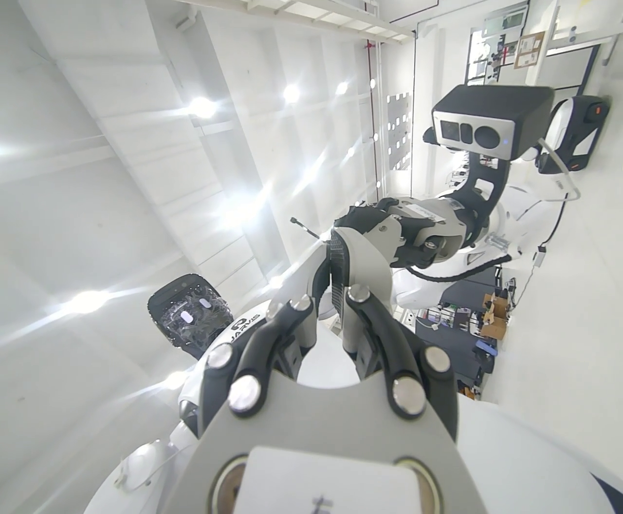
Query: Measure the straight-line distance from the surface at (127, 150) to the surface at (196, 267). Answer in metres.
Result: about 2.109 metres
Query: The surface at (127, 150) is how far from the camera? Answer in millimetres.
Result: about 3126 millimetres
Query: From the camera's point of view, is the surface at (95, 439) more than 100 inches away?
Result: yes
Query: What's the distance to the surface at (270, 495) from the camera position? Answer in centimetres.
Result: about 4.3 centimetres
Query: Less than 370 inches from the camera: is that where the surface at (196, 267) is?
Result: yes
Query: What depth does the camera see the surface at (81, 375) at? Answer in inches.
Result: about 125.5 inches
